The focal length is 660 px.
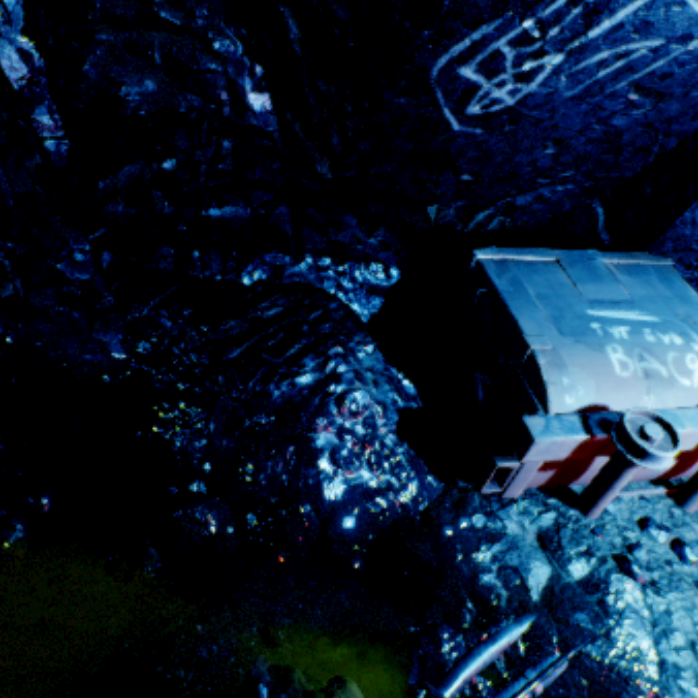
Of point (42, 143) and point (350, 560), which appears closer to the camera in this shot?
point (350, 560)

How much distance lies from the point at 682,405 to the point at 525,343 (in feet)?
2.80

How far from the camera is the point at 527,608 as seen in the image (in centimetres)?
283

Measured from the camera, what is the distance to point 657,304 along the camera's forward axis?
144 inches

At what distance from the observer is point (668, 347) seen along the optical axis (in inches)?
133

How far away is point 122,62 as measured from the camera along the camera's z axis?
340 centimetres

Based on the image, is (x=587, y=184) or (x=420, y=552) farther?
(x=587, y=184)

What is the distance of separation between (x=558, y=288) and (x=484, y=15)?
1.44m

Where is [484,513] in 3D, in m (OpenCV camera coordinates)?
(0.63, 0.76, 3.13)

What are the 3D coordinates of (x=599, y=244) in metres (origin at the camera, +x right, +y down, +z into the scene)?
(1.65, -0.69, 4.36)

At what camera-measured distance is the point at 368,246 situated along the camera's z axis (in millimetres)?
3724

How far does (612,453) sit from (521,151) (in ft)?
5.71

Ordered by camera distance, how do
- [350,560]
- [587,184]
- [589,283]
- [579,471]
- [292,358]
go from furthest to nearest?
[587,184] > [589,283] > [579,471] > [292,358] > [350,560]

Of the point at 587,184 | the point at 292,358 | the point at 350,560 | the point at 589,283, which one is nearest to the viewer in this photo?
the point at 350,560

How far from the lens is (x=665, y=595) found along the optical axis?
119 inches

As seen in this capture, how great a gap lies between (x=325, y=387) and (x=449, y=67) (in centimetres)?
160

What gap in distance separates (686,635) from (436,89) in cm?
270

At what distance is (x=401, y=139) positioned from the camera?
140 inches

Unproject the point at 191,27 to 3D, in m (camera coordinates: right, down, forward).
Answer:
(-0.82, -1.66, 3.34)

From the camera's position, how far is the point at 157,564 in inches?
98.2

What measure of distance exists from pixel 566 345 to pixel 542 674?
4.70 ft

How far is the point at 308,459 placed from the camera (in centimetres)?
287

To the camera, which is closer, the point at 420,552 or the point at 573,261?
the point at 420,552
